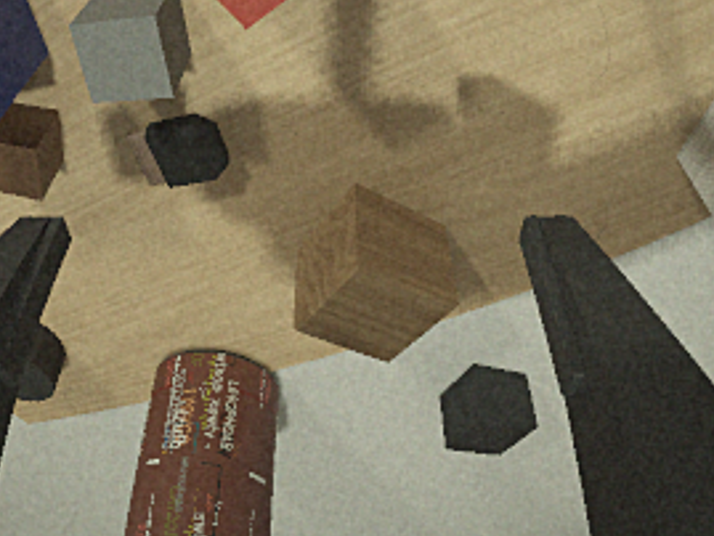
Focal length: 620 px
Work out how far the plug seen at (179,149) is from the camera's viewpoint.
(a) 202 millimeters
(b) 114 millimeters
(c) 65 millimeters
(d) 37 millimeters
(a)
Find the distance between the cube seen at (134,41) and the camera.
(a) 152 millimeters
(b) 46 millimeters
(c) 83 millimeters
(a)
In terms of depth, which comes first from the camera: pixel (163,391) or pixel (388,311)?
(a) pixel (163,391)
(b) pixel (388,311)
(b)
